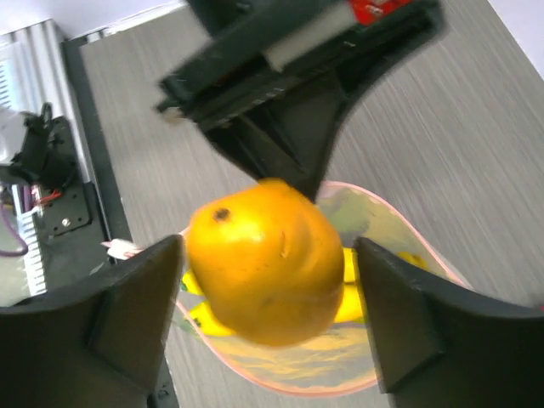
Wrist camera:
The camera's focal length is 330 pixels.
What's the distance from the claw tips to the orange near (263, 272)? About 25 mm straight-line.
